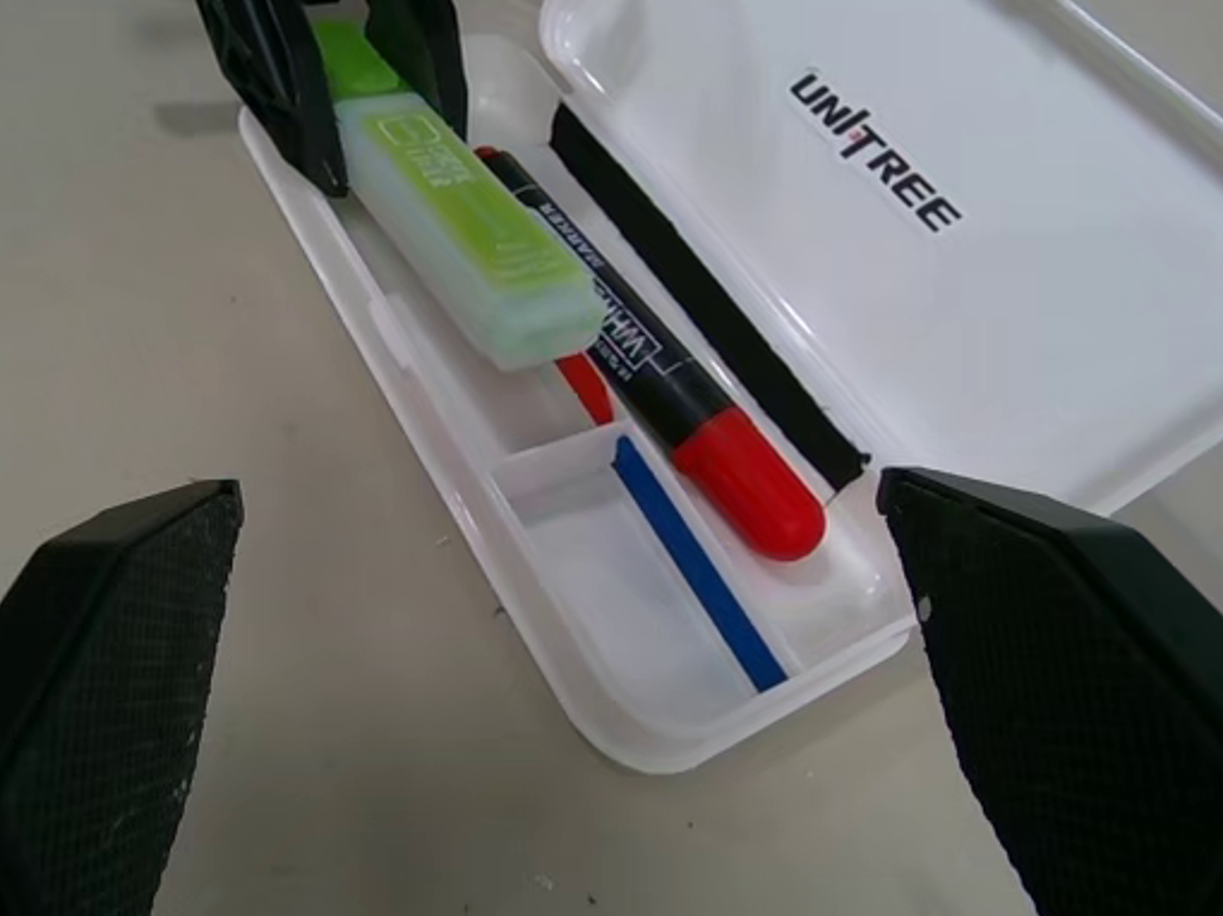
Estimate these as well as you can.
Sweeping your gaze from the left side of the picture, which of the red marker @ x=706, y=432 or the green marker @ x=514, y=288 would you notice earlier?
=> The green marker.
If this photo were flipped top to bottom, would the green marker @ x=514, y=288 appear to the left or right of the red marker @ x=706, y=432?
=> Left.
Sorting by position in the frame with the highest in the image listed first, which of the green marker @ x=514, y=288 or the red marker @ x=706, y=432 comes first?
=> The green marker.
